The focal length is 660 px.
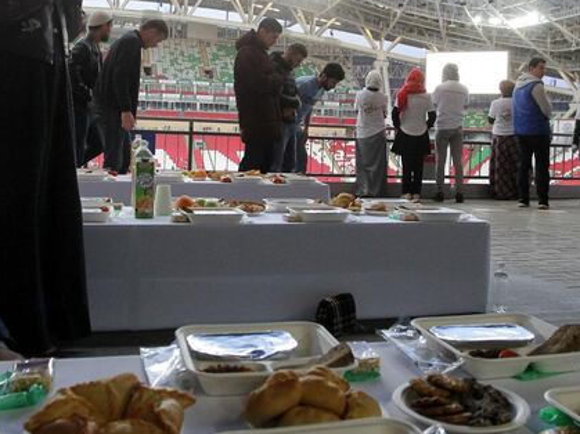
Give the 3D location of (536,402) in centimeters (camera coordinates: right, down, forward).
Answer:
(34, 25, 93)

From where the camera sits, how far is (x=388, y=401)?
91 cm

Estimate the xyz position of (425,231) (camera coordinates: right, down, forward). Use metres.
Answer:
(0.60, 0.06, 2.91)

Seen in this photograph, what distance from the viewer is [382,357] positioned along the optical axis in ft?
3.57

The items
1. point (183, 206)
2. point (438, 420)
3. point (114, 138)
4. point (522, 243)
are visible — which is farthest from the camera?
point (522, 243)

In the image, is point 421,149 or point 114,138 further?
point 421,149

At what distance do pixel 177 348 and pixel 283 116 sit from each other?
4150 mm

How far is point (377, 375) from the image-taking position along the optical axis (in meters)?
0.98

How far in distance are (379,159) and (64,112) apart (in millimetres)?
6053

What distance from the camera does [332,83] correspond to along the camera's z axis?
6.14 meters

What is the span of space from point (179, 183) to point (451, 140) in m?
5.05

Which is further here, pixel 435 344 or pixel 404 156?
pixel 404 156

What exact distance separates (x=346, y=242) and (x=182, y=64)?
1068 inches

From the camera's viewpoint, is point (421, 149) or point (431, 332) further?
point (421, 149)

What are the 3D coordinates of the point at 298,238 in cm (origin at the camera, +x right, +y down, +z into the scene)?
(3, 8, 273)

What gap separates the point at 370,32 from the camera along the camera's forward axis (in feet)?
97.4

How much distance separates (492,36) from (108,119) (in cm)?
2955

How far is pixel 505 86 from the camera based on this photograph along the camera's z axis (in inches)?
336

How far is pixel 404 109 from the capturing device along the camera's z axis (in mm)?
7392

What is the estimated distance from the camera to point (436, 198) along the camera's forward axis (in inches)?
329

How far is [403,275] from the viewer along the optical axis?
293 cm

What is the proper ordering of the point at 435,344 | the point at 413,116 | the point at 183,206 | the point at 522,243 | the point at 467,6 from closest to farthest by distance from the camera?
1. the point at 435,344
2. the point at 183,206
3. the point at 522,243
4. the point at 413,116
5. the point at 467,6

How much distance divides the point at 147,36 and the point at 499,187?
6.02 metres
